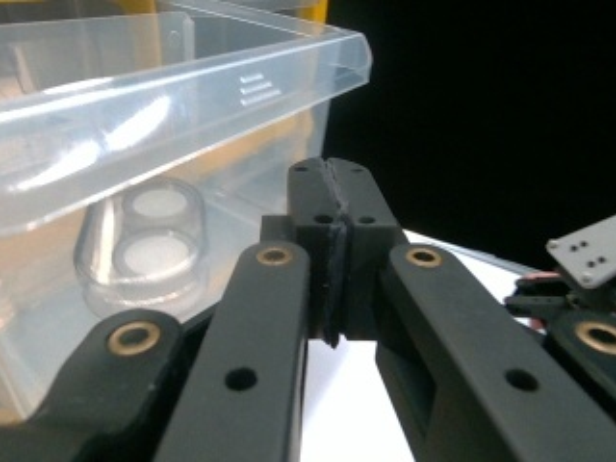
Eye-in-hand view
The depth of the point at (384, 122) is 36 inches.
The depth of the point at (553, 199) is 31 inches.
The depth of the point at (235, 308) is 3 inches.
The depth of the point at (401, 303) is 3 inches.
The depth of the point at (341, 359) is 15 inches.
